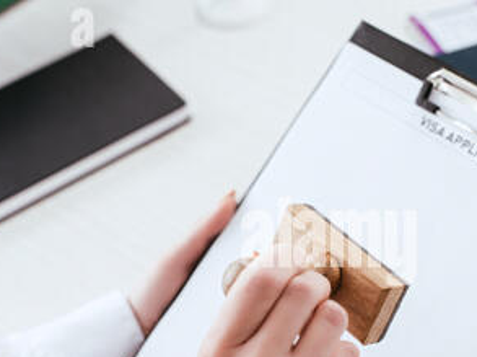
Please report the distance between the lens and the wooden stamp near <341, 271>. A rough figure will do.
Around 61cm
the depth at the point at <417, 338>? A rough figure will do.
Around 61cm
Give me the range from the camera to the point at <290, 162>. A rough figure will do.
Around 66cm
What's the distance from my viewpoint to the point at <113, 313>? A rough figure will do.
Around 68cm
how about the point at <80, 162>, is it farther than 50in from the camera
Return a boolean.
False
